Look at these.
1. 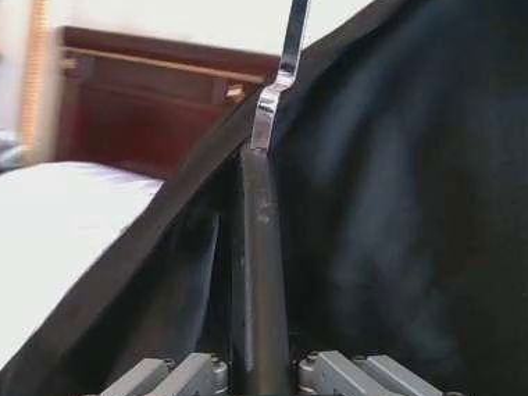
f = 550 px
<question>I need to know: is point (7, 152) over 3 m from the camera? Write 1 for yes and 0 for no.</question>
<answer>0</answer>
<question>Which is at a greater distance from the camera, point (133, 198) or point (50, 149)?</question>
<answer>Point (50, 149).</answer>
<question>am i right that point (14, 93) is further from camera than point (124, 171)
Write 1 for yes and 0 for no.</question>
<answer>1</answer>
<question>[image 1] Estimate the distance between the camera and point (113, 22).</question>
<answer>~2.20 m.</answer>
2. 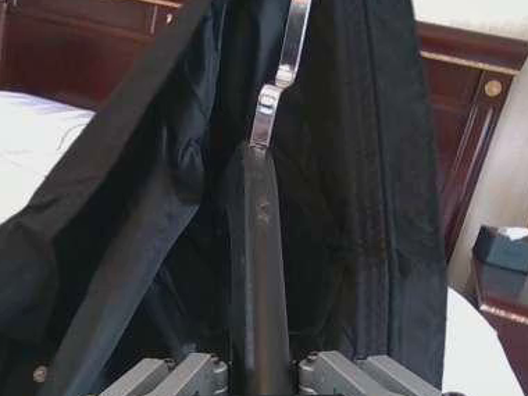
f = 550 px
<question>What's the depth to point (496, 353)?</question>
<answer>~0.86 m.</answer>
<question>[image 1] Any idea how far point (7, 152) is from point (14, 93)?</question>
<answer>~0.36 m.</answer>
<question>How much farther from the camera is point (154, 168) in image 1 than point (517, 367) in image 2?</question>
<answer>0.84 m.</answer>
